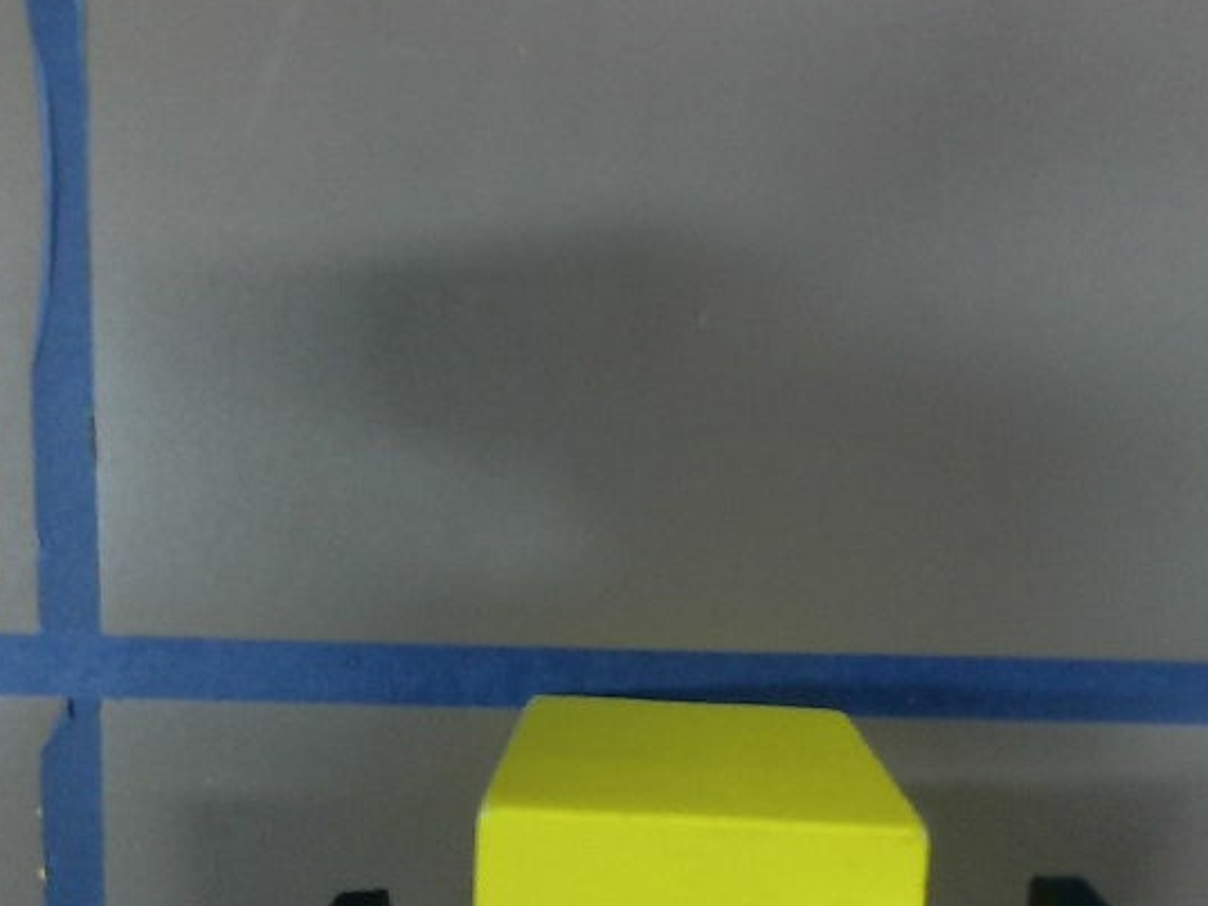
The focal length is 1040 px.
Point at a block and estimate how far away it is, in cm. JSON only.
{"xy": [702, 873], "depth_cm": 11.2}
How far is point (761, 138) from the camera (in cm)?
15.9
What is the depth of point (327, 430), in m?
0.164
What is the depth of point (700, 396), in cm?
16.3
